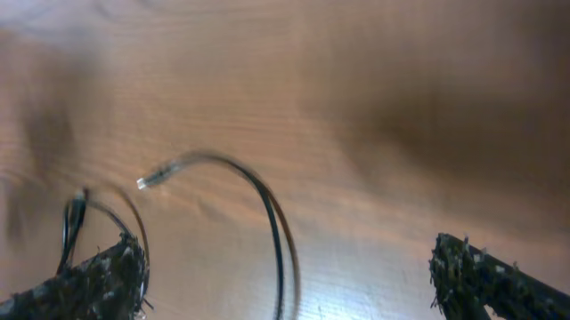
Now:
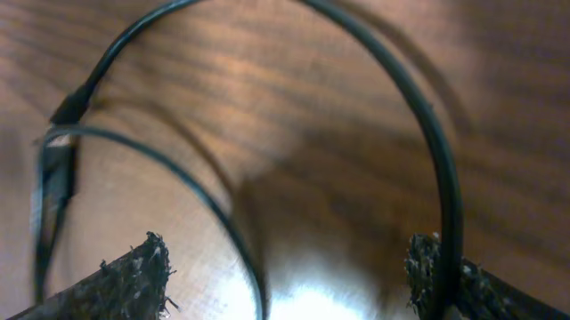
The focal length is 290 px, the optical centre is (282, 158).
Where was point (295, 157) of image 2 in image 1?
[187, 190]
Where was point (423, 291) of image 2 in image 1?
on the gripper
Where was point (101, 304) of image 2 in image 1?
on the gripper
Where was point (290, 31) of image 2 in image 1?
[184, 136]
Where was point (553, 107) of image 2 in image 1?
[267, 154]
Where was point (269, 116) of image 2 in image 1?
[177, 174]
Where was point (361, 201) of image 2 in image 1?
[211, 204]
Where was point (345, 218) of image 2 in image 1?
[206, 212]
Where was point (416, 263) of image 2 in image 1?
on the gripper
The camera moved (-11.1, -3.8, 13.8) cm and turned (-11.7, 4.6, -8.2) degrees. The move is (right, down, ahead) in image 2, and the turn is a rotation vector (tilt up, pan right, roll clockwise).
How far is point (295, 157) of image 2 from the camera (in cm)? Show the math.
Same point in image 1: (187, 190)
Lens distortion: small
Without the rotation = (187, 190) rotated by (11.7, -4.6, 8.2) degrees = (161, 115)
Disparity in x = 161 − 295 = -134 px
Pixels from centre = 161 − 282 = -121 px
Depth = (focal length × move right − pixels from centre × move ahead) ÷ disparity = (290 × (-11.1) − (-121) × 13.8) ÷ (-134) = (-3219 − (-1669.8)) ÷ (-134) = -1549.2 ÷ (-134) = 11.6 cm
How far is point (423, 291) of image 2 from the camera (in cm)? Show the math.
Same point in image 1: it moves with the camera, so can't triangulate
Depth by eye ≈ 7.5 cm
